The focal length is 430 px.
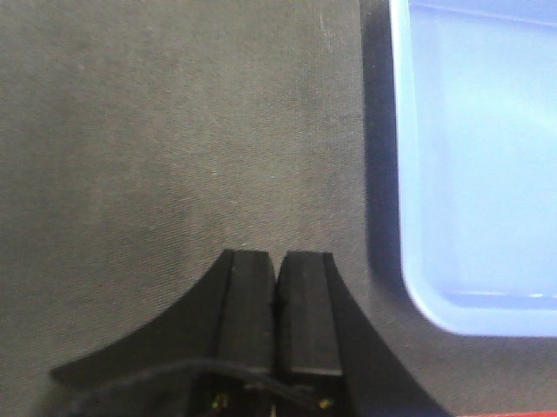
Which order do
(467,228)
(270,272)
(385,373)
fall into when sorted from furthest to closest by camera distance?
(467,228) > (270,272) > (385,373)

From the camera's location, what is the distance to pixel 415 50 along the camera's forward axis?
309 millimetres

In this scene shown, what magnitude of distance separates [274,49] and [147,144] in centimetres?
10.8

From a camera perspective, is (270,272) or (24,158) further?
(24,158)

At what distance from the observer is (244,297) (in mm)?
88

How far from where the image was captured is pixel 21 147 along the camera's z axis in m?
0.258

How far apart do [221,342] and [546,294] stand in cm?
27.1

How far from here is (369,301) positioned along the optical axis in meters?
0.258

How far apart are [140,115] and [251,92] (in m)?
0.073

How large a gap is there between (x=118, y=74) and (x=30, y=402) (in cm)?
19.3

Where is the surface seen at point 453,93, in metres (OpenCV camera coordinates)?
(0.131, -0.068, 0.305)

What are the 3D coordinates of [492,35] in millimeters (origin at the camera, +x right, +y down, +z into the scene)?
(167, -115, 323)

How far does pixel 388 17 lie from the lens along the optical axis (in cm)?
31.5

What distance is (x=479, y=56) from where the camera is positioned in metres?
0.316

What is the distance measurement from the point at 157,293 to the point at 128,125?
0.345 feet

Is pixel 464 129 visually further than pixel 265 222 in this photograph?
Yes

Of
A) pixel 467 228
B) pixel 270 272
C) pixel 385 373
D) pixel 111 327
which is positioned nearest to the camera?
pixel 385 373

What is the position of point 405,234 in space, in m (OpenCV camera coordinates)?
(0.075, 0.025, 0.236)

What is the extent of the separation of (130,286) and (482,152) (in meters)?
0.243

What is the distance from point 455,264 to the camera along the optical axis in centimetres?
27.0

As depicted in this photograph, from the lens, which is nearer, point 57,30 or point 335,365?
point 335,365

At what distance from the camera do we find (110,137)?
267mm

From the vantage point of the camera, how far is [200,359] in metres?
0.067
